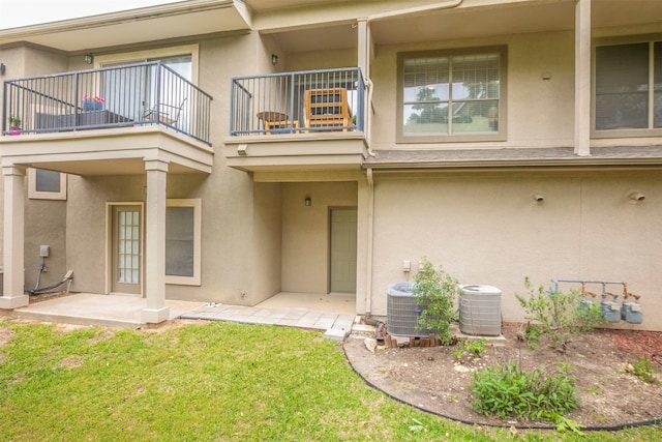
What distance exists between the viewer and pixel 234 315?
6.04 meters

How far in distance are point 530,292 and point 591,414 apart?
2710 mm

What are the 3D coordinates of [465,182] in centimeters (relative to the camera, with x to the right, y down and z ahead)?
(241, -68, 587)

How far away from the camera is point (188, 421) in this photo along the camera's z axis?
3.13 meters

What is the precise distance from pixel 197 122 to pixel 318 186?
299cm

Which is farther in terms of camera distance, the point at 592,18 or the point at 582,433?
the point at 592,18

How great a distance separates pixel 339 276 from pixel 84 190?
6324mm

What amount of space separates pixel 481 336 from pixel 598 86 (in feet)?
17.8

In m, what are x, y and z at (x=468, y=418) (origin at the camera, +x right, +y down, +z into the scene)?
(1.31, 1.89, 3.14)

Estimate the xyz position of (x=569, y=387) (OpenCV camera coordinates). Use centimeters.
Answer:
(240, 168, 331)

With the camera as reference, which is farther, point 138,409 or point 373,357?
point 373,357

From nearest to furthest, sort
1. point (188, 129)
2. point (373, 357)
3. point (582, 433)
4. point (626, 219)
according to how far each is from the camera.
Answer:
point (582, 433)
point (373, 357)
point (626, 219)
point (188, 129)

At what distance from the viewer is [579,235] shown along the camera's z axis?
18.2ft

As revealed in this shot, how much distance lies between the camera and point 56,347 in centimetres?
479

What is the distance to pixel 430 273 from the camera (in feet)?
16.2

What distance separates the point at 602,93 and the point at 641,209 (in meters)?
2.48

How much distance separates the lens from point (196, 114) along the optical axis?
6.79 meters

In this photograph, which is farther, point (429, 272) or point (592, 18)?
point (592, 18)

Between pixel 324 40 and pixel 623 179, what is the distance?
6.23 meters

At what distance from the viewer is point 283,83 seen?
7992 mm

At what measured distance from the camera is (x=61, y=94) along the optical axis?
7602 millimetres

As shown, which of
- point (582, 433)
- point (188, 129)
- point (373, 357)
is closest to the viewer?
point (582, 433)

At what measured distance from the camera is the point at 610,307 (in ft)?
17.0
